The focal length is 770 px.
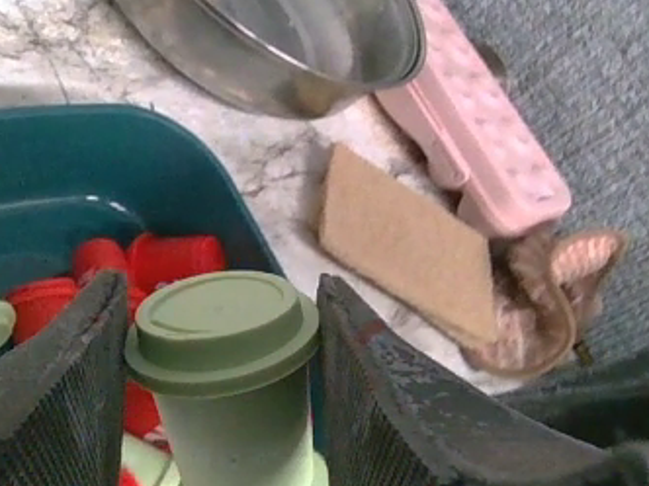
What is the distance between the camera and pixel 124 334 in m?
0.13

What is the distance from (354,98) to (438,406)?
44.0 centimetres

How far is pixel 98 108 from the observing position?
1.131 feet

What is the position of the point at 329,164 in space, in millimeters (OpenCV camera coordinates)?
(3, -55, 536)

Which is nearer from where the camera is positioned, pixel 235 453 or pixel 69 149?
pixel 235 453

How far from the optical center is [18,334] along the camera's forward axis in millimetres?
311

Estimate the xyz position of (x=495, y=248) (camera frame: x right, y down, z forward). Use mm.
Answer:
(134, 4, 629)

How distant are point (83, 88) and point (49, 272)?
0.443ft

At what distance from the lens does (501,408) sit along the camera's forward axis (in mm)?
87

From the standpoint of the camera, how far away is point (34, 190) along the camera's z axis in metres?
0.36

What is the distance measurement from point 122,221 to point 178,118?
109 millimetres

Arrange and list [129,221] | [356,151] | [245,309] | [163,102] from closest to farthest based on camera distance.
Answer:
1. [245,309]
2. [129,221]
3. [163,102]
4. [356,151]

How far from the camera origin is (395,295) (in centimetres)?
53.6

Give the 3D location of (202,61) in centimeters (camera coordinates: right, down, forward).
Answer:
(-7.6, -11.3, 46.5)

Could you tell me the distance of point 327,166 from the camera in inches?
21.15

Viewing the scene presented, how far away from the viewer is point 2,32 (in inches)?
16.48

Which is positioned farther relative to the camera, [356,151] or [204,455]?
[356,151]

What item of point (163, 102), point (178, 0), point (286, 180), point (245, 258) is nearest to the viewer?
point (245, 258)

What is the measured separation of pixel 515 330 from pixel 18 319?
1.202 ft

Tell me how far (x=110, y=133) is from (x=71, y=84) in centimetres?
9.5

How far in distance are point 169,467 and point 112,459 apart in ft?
0.66

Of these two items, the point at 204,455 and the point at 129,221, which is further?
the point at 129,221

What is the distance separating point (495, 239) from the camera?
62.5 centimetres
